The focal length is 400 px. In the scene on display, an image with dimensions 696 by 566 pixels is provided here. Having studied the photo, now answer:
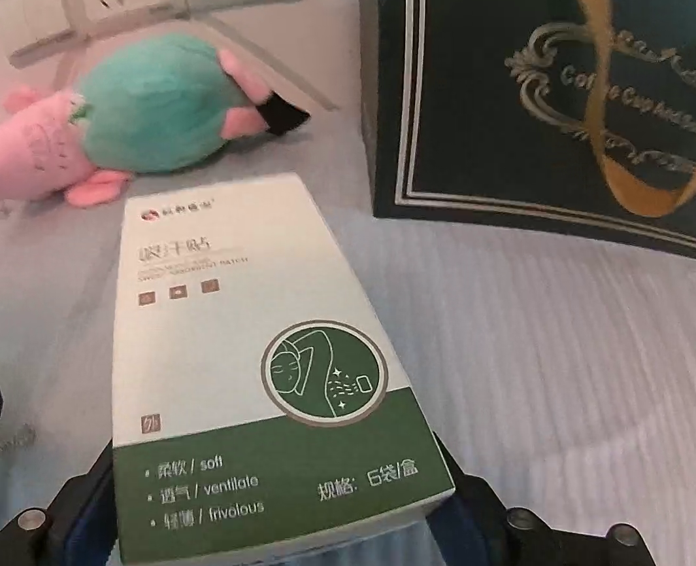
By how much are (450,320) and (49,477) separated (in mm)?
190

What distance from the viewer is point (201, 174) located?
10.06 inches

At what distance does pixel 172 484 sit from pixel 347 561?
0.074m

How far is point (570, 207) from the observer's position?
0.716 feet

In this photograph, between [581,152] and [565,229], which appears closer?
[581,152]

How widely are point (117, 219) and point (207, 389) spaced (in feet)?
0.613

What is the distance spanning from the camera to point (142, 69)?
20.0cm

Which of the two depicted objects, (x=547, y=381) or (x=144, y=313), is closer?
(x=144, y=313)

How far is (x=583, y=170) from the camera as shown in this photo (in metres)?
0.200

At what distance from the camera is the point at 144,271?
0.388 ft

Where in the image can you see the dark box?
(578,76)

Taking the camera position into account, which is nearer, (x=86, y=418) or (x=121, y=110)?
(x=86, y=418)

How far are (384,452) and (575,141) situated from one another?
0.195m

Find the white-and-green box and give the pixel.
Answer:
[258, 377]

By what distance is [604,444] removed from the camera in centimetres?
14.1

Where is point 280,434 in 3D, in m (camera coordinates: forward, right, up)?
(0.085, -0.015, -0.034)

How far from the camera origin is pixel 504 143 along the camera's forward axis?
0.643 ft

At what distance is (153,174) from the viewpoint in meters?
0.258

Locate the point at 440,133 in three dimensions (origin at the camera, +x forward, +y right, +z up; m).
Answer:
(0.195, 0.050, 0.077)
